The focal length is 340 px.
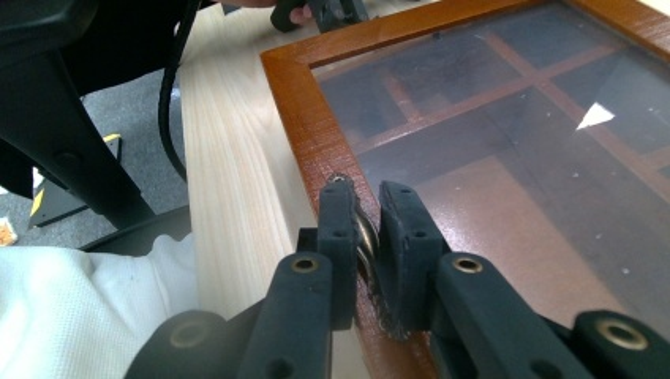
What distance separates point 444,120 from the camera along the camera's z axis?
189mm

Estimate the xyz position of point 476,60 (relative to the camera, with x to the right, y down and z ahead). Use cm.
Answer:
(8.9, -7.9, 20.8)

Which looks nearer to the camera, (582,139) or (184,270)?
(582,139)

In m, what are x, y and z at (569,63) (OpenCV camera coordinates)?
(0.141, -0.074, 0.200)

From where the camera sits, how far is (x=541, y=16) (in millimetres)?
221

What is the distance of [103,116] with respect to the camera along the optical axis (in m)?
1.497

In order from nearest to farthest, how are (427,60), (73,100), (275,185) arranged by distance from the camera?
(427,60), (275,185), (73,100)

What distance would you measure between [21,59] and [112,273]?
186 millimetres

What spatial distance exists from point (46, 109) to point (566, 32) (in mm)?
430

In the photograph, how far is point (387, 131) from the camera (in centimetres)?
18.6

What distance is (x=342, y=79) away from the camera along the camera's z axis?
0.669 feet

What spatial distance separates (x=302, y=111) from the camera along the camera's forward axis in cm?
18.1

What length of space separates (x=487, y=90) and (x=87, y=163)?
40.8cm

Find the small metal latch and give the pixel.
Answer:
(364, 237)

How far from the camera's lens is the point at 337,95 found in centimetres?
19.8

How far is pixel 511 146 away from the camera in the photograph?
17.9 centimetres

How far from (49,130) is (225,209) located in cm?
24.1

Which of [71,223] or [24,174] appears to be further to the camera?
[71,223]
